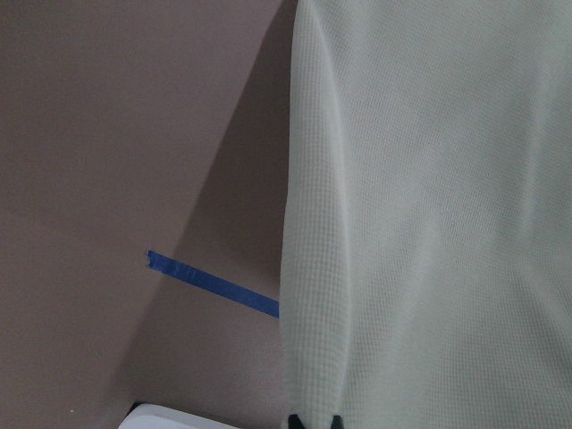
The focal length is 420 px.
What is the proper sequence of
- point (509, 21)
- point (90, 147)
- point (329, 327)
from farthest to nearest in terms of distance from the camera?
point (509, 21) → point (90, 147) → point (329, 327)

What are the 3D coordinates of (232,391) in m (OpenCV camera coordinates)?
(-0.035, 0.113, 0.269)

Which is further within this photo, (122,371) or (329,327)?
(122,371)

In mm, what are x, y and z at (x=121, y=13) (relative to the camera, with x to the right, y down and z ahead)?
(-94, -116, 236)

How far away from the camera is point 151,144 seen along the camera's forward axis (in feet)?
0.807

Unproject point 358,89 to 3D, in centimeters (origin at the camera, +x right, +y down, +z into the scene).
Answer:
(4.4, -7.7, 25.2)

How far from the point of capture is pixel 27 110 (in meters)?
0.230

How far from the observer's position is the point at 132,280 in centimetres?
25.1

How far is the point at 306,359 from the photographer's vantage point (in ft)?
0.478

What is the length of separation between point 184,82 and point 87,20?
62mm

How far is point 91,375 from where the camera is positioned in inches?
9.89

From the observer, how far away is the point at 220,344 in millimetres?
265

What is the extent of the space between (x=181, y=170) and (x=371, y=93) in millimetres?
124

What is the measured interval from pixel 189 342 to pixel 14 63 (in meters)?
0.189

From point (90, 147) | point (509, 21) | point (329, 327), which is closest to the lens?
point (329, 327)

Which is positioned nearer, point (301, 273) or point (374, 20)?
point (301, 273)

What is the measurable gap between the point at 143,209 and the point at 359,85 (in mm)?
150

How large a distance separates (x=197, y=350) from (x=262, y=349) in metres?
0.041

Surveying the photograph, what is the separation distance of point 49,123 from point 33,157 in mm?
21

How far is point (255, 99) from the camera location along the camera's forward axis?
0.256 meters

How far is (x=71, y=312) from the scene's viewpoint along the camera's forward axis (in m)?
0.246

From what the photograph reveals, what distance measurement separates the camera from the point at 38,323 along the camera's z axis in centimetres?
24.3
